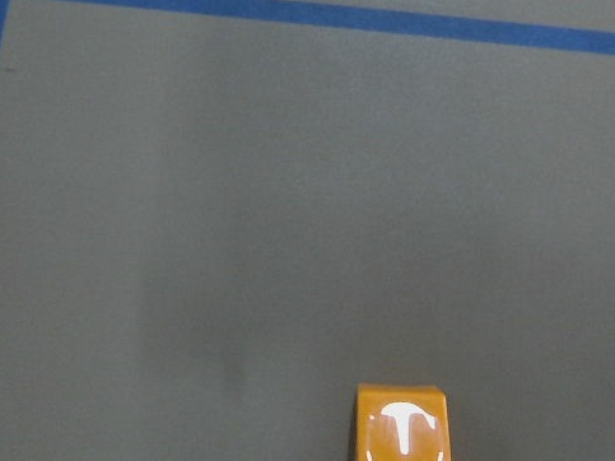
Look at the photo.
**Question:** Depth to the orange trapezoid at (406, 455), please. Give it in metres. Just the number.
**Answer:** 0.198

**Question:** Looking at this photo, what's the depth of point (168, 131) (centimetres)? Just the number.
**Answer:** 24.6

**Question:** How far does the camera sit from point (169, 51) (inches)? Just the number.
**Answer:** 9.8

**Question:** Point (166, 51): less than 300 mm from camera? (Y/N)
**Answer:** Y

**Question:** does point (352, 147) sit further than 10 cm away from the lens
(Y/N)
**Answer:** Y

